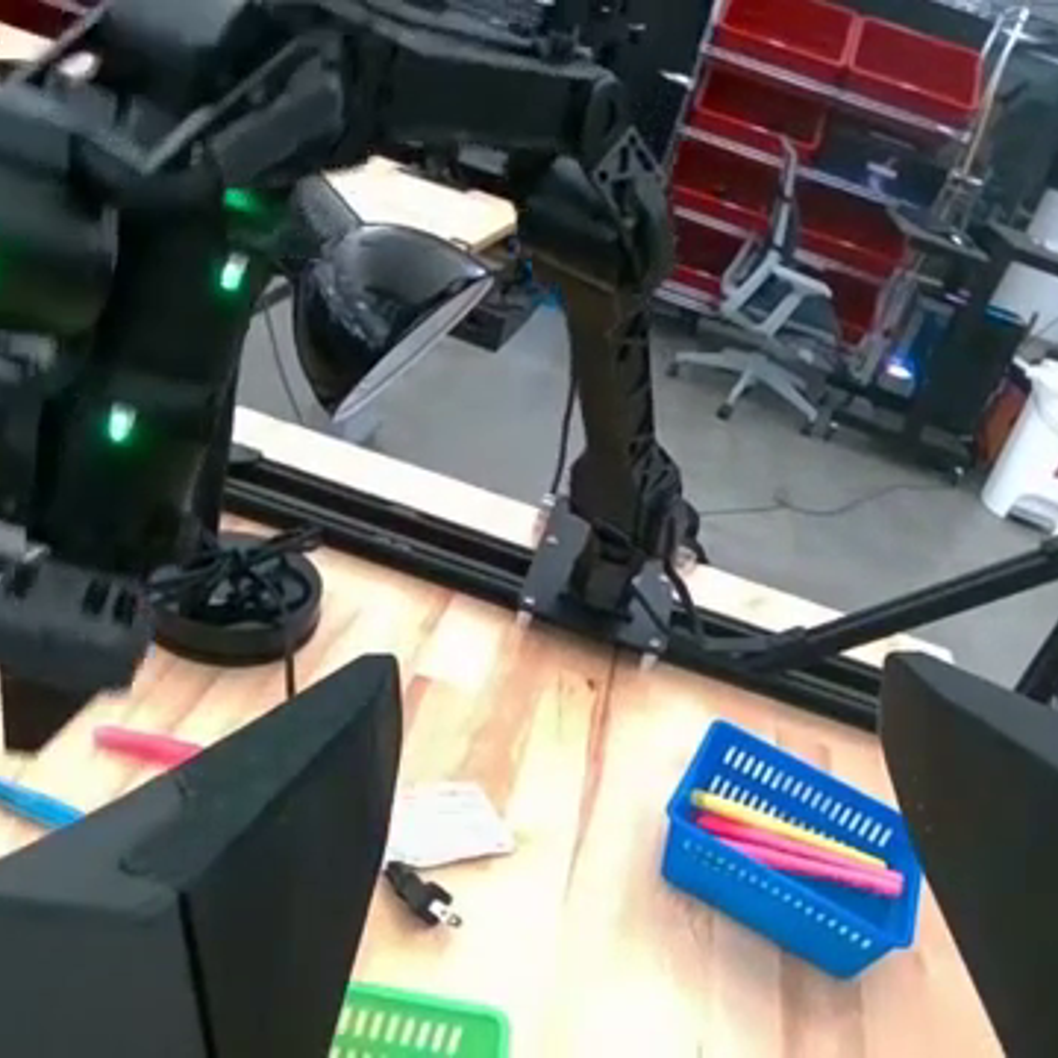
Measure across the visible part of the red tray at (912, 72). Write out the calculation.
Actual span ≈ 54.1 cm
Edges: (850, 50), (978, 93)
Apparent span = √((978 - 850)² + (93 - 50)²) = 135 px
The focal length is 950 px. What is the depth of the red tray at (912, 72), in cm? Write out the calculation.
Distance = focal length · actual span / apparent span = 950 · 54.1 / 135 = 380.7 cm
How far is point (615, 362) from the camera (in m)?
0.577
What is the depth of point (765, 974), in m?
0.551
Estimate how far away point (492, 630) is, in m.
0.757
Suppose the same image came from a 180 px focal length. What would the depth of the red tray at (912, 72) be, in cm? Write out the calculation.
Distance = focal length · actual span / apparent span = 180 · 54.1 / 135 = 72.1 cm
